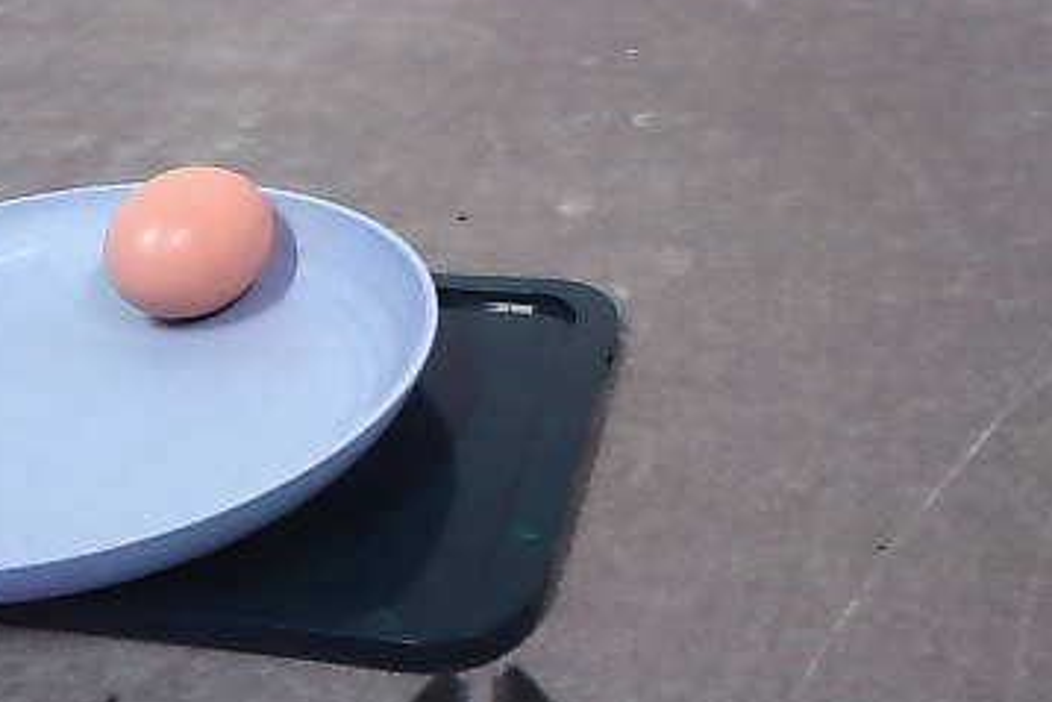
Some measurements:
Side to side, the width of the egg at pixel (x=192, y=239) is about 54 millimetres.
From the lens, the egg at pixel (x=192, y=239) is about 387 millimetres away.
